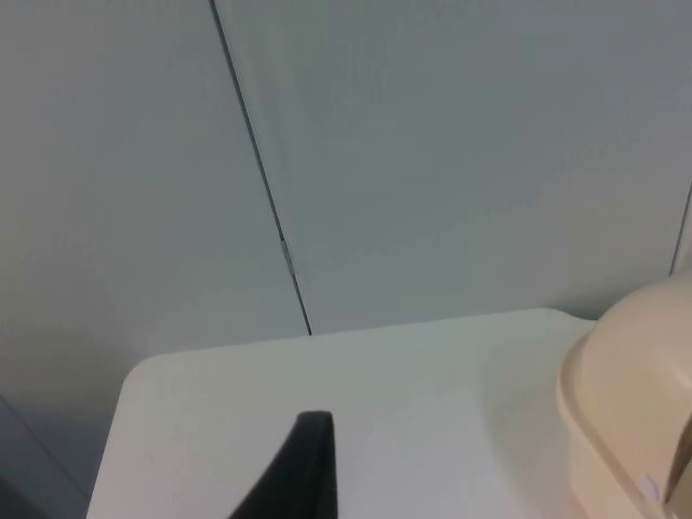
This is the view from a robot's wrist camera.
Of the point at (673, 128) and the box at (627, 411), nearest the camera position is the box at (627, 411).
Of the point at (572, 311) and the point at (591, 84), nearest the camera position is the point at (591, 84).
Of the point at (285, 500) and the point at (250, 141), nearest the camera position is the point at (285, 500).
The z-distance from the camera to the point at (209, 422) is 691mm.
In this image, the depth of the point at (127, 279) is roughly 678mm.
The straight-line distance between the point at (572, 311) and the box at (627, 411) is 319mm.
